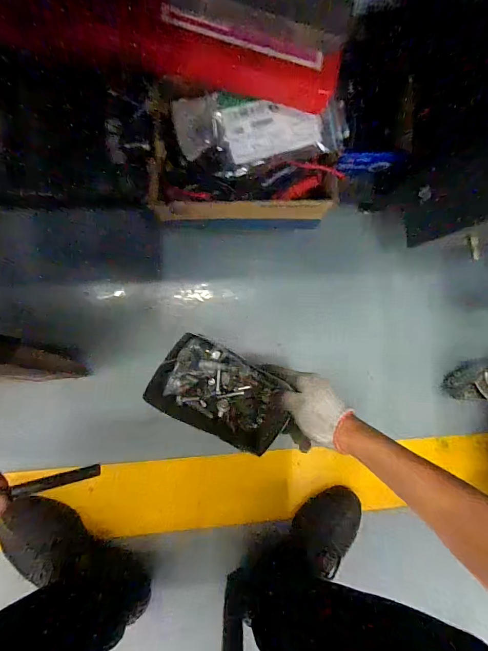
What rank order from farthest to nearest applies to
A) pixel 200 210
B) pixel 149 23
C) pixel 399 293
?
pixel 399 293, pixel 200 210, pixel 149 23

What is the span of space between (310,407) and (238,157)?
14.16 inches

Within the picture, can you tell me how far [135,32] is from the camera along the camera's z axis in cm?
39.6

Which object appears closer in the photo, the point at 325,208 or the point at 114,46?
the point at 114,46

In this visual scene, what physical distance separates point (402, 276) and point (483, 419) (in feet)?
1.01

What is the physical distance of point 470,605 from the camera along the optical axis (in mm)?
543

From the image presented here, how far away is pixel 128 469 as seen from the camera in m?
0.61

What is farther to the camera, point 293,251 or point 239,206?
point 293,251

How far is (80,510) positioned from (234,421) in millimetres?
317

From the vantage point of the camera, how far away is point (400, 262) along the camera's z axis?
2.185 feet

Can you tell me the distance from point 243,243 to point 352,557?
2.164 feet

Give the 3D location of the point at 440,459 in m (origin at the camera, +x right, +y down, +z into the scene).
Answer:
(0.401, 0.272, 0.663)

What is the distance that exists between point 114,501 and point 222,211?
1.867 ft

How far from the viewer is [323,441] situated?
1.375ft

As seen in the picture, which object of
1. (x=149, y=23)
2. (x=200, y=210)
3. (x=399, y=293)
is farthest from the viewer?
(x=399, y=293)

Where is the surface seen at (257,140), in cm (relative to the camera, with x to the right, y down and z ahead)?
(1.9, -25.6, 44.9)

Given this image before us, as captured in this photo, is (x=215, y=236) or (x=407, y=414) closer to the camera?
(x=215, y=236)

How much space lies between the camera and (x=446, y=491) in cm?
36.7

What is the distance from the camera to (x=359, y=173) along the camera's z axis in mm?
570

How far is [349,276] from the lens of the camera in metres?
0.71

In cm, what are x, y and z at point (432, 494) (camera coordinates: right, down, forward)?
(21.7, 19.5, 37.4)

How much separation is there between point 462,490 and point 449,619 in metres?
0.38

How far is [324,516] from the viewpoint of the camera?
62.3 centimetres
